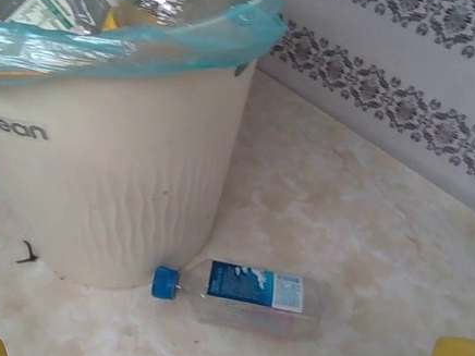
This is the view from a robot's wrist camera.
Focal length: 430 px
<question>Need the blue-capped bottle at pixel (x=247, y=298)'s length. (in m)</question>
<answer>About 0.180 meters.</answer>
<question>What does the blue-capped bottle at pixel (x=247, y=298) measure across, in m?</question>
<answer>Probably around 0.062 meters.</answer>
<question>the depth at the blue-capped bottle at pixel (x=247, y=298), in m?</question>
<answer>0.394 meters or so.</answer>
